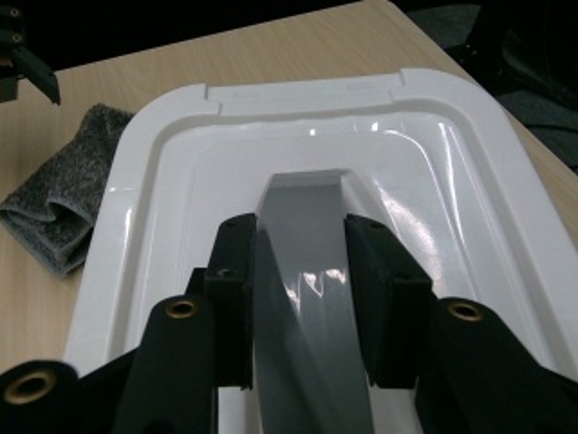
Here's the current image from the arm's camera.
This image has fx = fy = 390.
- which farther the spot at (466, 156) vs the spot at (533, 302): The spot at (466, 156)
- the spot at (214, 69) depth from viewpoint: 47.2 centimeters
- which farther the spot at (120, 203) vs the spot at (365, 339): The spot at (120, 203)
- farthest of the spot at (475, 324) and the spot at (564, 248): The spot at (564, 248)
